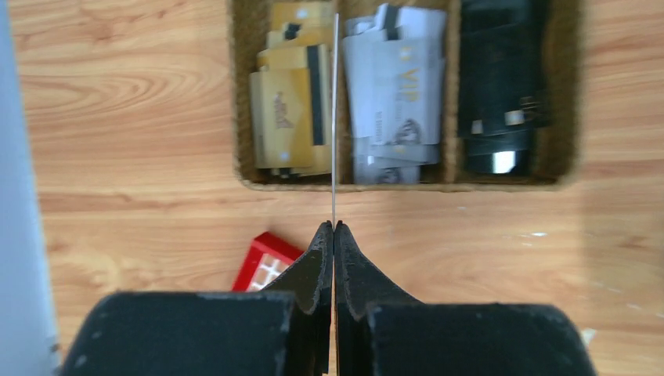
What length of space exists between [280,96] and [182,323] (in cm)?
28.4

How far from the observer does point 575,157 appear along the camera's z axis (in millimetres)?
232

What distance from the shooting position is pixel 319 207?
325mm

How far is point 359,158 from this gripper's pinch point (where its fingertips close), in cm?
15.6

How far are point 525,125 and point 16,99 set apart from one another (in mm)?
516

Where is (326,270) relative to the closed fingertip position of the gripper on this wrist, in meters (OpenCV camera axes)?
(-0.002, 0.004, -0.056)

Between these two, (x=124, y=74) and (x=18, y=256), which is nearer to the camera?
(x=124, y=74)

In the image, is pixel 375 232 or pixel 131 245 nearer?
pixel 375 232

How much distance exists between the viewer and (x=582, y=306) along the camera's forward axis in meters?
0.30

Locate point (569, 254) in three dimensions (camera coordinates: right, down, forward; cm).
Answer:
(20.2, 5.6, 29.3)

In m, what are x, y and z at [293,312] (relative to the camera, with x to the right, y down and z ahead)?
(-0.005, 0.012, 0.034)

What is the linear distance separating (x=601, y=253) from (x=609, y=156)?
83mm

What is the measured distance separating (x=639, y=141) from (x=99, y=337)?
0.37 meters

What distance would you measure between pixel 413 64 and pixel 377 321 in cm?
27.4

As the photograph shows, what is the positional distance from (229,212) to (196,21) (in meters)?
0.19

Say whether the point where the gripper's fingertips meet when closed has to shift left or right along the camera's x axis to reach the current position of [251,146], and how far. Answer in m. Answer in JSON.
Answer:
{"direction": "left", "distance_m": 0.074}

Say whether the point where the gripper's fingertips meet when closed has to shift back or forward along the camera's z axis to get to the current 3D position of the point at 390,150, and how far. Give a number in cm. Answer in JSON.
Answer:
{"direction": "forward", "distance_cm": 13.7}

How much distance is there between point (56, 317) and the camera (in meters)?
0.39

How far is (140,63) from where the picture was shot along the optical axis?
0.34 metres

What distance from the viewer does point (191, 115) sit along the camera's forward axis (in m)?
0.34

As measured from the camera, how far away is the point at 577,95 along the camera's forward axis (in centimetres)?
23.1

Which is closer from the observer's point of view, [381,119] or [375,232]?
[381,119]

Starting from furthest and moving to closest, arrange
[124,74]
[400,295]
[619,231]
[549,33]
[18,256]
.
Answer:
[18,256]
[124,74]
[619,231]
[549,33]
[400,295]

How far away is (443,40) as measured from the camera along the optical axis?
0.900 ft

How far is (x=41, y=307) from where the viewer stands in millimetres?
409

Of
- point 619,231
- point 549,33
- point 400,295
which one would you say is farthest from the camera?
point 619,231

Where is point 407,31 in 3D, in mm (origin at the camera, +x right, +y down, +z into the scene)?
(57, -130, 275)
